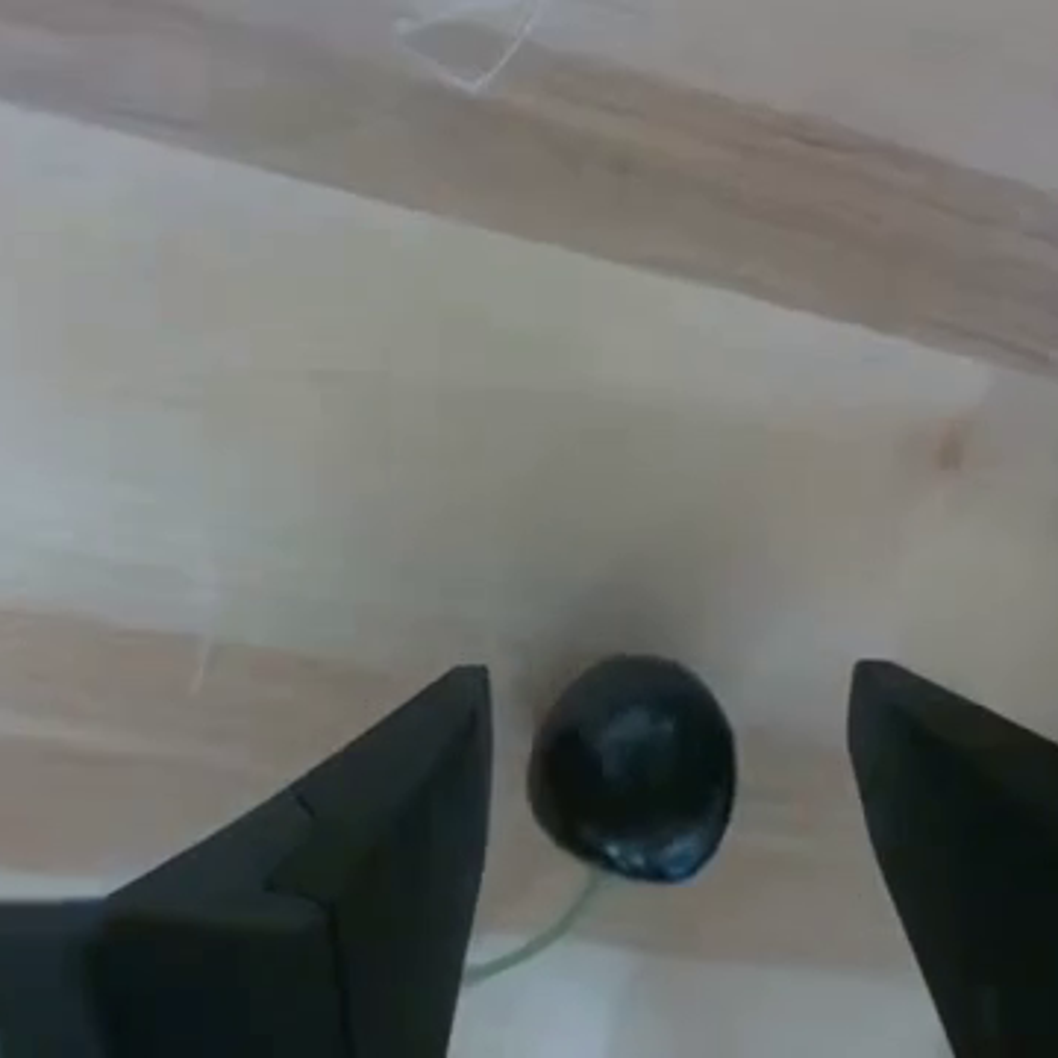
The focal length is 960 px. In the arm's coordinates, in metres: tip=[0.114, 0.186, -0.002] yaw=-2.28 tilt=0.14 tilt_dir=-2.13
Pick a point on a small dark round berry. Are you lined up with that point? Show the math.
Small dark round berry: at (636, 771)
Where the gripper would land: (676, 697)
Gap right in the image ≈ -0.006 m
Gap up in the image ≈ -0.005 m
Image right, in the arm's axes = (cos(yaw), sin(yaw)) = (cos(-2.28), sin(-2.28)) = (-0.651, -0.759)
Image up, in the arm's axes = (-sin(yaw), cos(yaw)) = (0.759, -0.651)
Move = gap right × image right + gap up × image up = -0.006 × (-0.651, -0.759) + (-0.005) × (0.759, -0.651) = (0.000, 0.008) m
New position = tip + move = (0.114, 0.186) + (0.000, 0.008) = (0.114, 0.194) m
Length of the move = √(0.000² + 0.008²) = 0.008 m
Lined up (within 0.02 m)? 0.008 < 0.02, so yes
